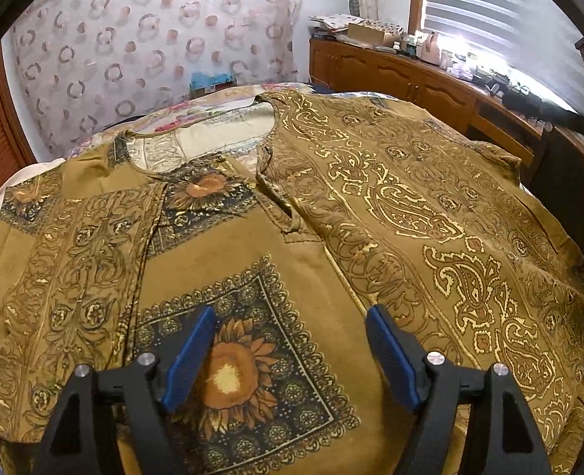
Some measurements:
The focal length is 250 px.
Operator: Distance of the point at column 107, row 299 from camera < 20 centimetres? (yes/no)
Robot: Yes
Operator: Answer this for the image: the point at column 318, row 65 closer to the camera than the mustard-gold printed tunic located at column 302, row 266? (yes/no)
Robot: No
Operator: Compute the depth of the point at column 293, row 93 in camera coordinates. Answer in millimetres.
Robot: Somewhere near 277 millimetres.
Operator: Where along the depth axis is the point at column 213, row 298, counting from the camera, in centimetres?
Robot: 12.1 centimetres from the camera.
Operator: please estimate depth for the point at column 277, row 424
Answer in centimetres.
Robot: It's about 8.3 centimetres away.
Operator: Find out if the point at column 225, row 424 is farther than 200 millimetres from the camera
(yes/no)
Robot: No
